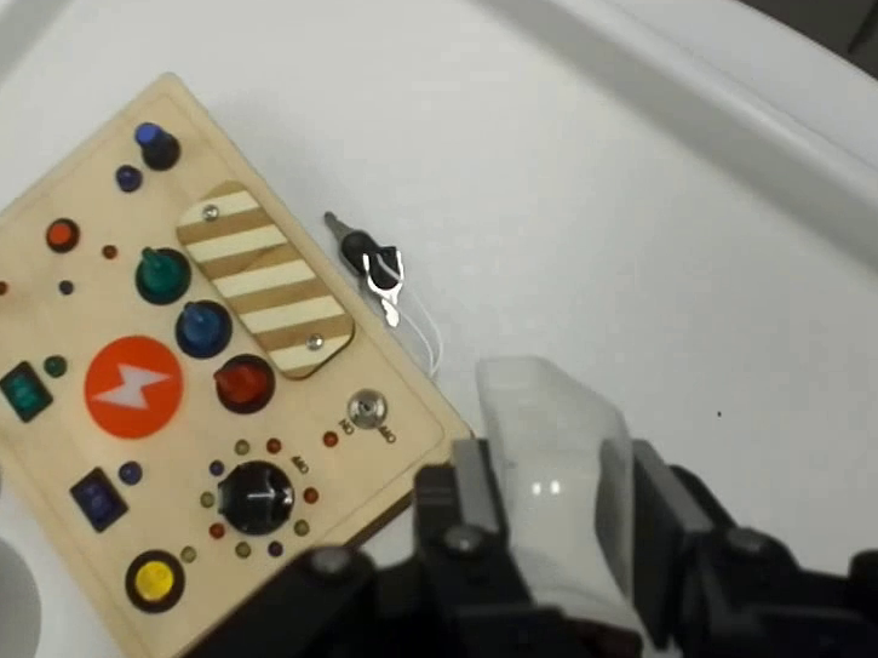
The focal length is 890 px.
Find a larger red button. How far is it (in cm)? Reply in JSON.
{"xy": [132, 372], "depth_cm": 33.9}
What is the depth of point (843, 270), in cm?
33.5
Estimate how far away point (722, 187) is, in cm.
34.9
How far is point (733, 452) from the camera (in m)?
0.331
